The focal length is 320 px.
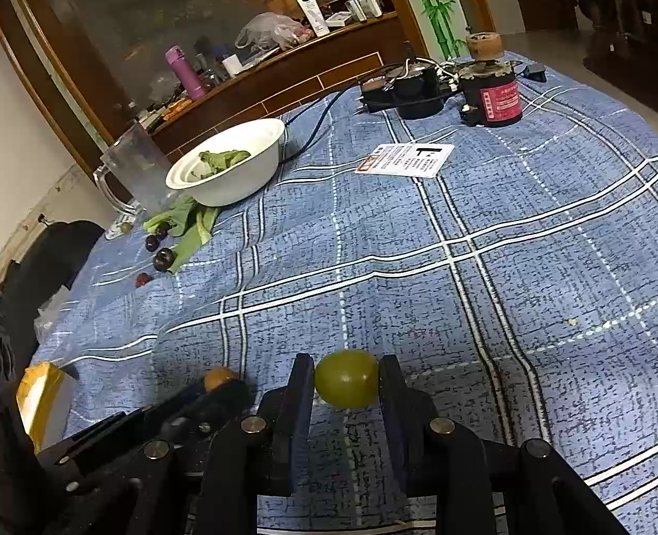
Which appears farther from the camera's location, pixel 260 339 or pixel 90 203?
pixel 90 203

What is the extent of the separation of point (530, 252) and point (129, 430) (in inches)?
9.59

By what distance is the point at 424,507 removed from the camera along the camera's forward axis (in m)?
0.10

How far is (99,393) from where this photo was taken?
23.6 centimetres

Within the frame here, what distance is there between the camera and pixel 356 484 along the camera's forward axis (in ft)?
0.38

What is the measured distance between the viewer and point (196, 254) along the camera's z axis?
30.0 cm

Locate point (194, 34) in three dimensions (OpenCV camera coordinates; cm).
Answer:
(-52.0, -89.0, 90.7)

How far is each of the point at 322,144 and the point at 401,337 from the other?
27.8 cm

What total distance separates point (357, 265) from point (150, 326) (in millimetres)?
202

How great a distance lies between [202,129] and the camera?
39.97 inches

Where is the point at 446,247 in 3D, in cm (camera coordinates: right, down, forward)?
(7.1, -1.2, 18.6)

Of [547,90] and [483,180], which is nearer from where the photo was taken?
[483,180]

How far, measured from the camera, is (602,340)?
0.11m

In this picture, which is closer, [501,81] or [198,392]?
[198,392]

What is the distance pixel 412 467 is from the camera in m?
0.06

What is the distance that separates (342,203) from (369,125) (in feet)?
0.49

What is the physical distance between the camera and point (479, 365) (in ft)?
0.41

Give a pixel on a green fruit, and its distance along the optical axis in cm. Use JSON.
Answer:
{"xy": [346, 378], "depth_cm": 11.3}
